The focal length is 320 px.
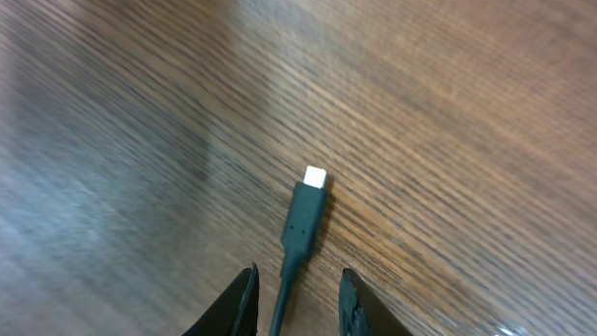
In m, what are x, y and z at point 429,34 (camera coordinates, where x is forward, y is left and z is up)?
(0.111, -0.047, 0.047)

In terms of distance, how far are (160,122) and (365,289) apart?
0.320ft

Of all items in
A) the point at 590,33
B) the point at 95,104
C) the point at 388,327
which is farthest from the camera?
the point at 95,104

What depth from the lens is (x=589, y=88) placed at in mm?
105

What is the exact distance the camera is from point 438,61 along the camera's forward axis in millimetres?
111

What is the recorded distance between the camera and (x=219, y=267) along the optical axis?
0.394 ft

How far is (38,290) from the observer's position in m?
0.13

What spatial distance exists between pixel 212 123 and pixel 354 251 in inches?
2.81

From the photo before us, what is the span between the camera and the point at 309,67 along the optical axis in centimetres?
11.7

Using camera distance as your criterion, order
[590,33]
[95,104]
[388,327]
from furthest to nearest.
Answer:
1. [95,104]
2. [590,33]
3. [388,327]

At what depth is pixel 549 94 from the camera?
0.11 meters

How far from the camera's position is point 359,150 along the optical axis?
114 mm

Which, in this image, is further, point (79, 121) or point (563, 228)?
point (79, 121)

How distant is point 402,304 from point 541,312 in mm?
46

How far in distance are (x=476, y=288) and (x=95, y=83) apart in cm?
16.5

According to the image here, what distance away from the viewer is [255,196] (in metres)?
0.12

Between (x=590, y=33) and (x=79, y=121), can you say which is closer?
(x=590, y=33)

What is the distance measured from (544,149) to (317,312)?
9.7cm

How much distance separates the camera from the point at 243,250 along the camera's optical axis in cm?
11.9

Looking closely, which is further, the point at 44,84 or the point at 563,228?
the point at 44,84

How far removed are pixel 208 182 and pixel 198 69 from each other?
44 millimetres

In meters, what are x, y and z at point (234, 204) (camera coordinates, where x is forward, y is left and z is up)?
(0.120, 0.024, -0.014)

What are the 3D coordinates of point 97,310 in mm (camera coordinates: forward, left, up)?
(127, 81, -58)
